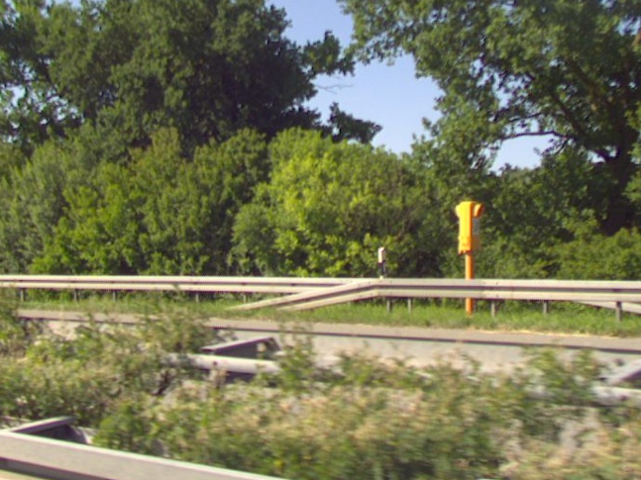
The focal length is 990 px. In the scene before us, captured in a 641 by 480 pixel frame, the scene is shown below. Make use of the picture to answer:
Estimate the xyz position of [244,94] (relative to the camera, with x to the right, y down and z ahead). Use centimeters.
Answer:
(-340, -612, 4266)

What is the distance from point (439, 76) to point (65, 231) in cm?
1183

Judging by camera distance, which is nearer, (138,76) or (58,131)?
(138,76)

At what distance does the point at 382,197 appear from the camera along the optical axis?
22.0 meters

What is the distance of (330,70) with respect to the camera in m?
58.9

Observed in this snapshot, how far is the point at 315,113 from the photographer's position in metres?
43.7

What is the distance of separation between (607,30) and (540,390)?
21244 mm

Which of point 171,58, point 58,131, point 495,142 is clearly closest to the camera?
point 495,142

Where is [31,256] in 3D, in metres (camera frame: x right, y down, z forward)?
(-8.35, 0.47, 27.66)

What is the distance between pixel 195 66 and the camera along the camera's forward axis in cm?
4147

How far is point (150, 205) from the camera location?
25.4 m

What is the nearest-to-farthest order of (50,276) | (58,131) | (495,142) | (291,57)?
(50,276) → (495,142) → (291,57) → (58,131)

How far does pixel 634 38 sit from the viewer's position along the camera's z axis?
27.4 meters

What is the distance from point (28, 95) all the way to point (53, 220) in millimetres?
24495

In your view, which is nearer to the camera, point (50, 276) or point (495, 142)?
point (50, 276)

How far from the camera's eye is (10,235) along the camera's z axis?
28.1 meters

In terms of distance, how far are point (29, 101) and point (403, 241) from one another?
106 ft

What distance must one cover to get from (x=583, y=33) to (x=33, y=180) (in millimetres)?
15344

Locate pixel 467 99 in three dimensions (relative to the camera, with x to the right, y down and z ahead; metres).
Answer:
(3.89, -3.71, 27.58)

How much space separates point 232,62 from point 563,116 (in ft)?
43.1

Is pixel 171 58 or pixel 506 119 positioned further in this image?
pixel 171 58

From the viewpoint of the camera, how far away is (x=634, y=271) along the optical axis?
61.7ft

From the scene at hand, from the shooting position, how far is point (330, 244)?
22239 mm
